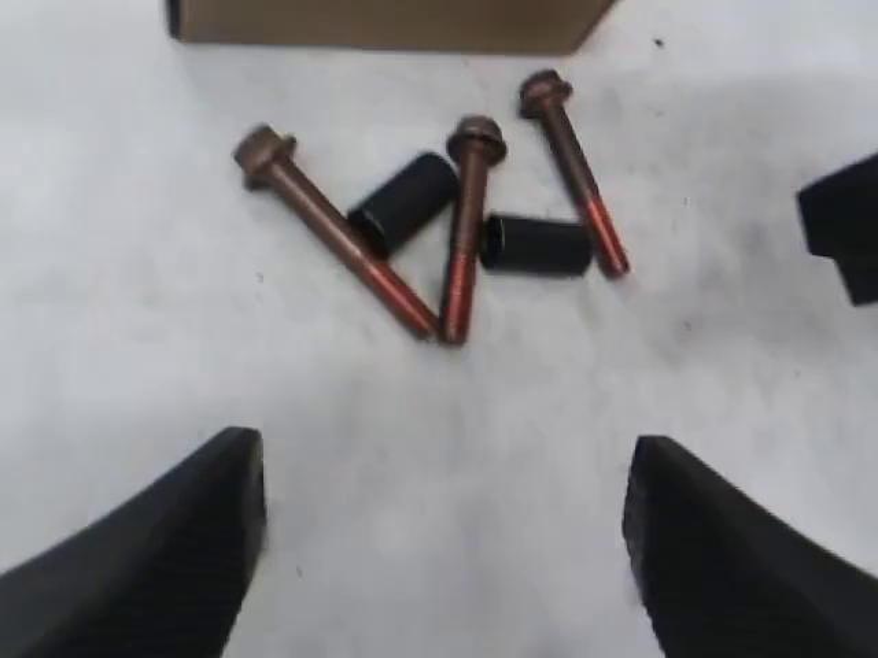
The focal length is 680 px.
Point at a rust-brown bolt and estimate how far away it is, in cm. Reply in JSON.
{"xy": [476, 147], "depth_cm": 22.0}
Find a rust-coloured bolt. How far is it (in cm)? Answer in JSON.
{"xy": [264, 154], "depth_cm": 18.6}
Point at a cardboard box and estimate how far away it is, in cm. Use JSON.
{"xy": [473, 26], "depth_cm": 23.1}
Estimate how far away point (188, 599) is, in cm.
8.8
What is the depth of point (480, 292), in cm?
21.6
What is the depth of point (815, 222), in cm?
20.8
